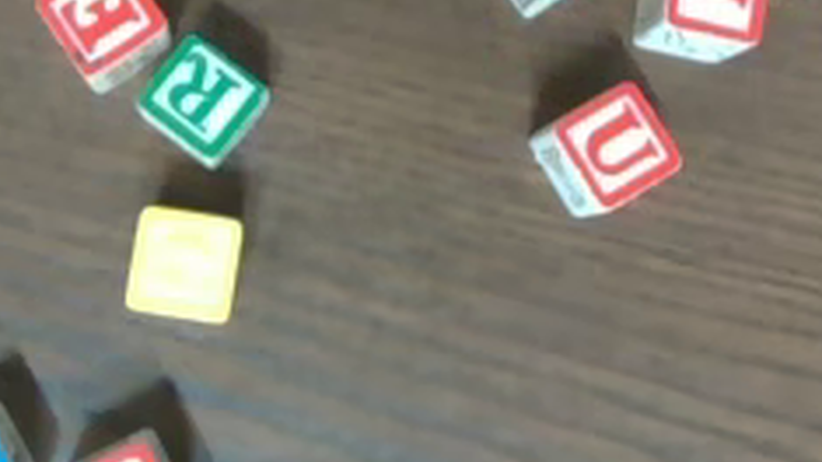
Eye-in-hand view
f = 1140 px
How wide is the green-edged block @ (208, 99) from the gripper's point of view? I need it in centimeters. 3.1 centimeters, roughly.
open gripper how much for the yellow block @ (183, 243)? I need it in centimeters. I'd put it at 2.9 centimeters.
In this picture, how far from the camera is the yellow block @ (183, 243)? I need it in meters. About 0.332 meters from the camera.
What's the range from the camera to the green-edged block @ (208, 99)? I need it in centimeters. The green-edged block @ (208, 99) sits about 33.9 centimeters away.
